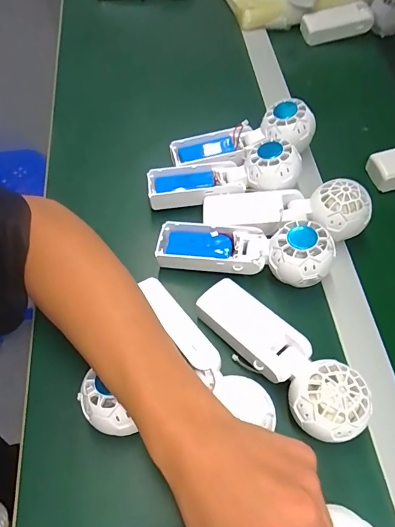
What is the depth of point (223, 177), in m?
0.442
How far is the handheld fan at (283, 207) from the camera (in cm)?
43.9
